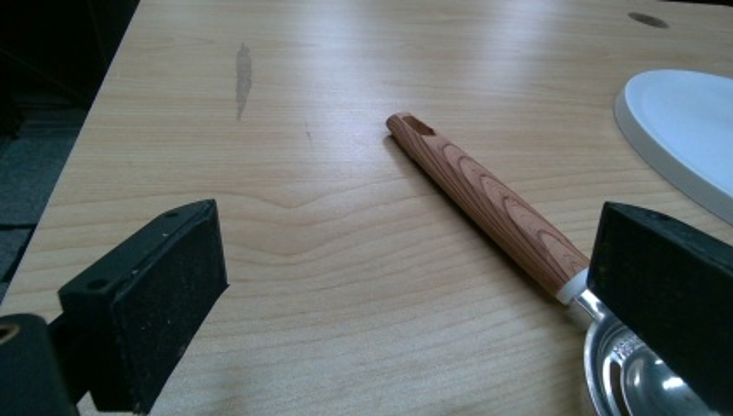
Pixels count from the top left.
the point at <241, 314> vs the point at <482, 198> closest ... point at <241, 314>
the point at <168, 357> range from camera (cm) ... 7.1
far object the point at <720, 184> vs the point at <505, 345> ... point at <720, 184>
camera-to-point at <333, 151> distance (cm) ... 19.0
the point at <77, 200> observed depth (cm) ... 14.8
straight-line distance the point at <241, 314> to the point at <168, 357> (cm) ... 5.4
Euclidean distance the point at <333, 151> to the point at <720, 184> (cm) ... 20.5
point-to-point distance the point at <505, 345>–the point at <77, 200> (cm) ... 17.1
